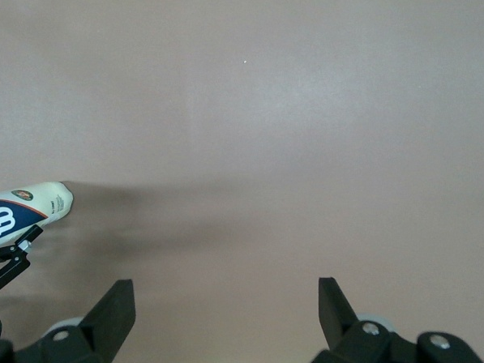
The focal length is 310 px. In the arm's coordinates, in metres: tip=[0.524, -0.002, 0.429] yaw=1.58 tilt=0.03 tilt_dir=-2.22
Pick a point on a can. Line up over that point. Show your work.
Can: at (27, 205)
Where the gripper would land: (245, 179)
Gap right in the image: about -0.325 m
Gap up in the image: about -0.021 m
Image right, in the arm's axes = (cos(yaw), sin(yaw)) = (cos(1.58), sin(1.58)) = (-0.009, 1.000)
Image up, in the arm's axes = (-sin(yaw), cos(yaw)) = (-1.000, -0.009)
Move = gap right * image right + gap up * image up = -0.325 * (-0.009, 1.000) + (-0.021) * (-1.000, -0.009) = (0.024, -0.325) m
Target = tip + move = (0.524, -0.002) + (0.024, -0.325) = (0.548, -0.327) m
Length of the move = sqrt(0.024^2 + (-0.325)^2) = 0.326 m
Lined up before moving (within 0.02 m)? 0.326 >= 0.02, so no
